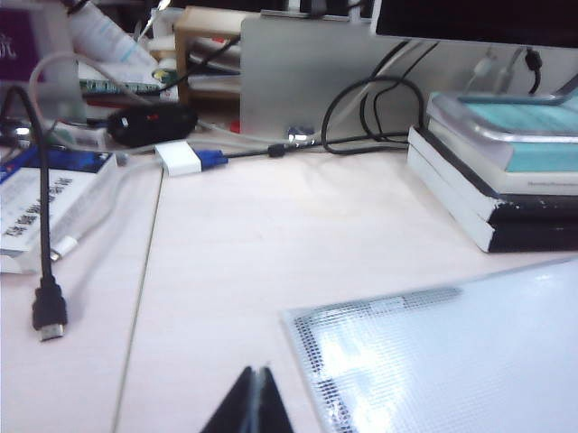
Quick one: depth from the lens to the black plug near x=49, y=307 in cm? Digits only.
28
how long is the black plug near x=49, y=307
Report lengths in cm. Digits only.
4
